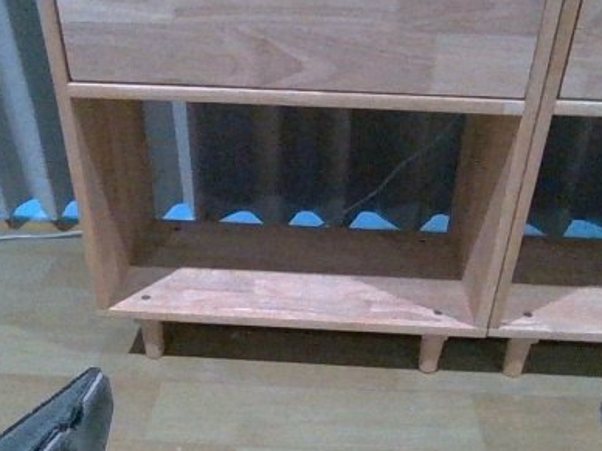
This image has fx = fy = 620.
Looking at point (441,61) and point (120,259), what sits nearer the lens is point (441,61).
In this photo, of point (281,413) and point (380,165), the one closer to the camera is point (281,413).
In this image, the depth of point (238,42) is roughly seventy centimetres.
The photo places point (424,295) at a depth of ninety-three centimetres.
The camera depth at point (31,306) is one hundred three centimetres.
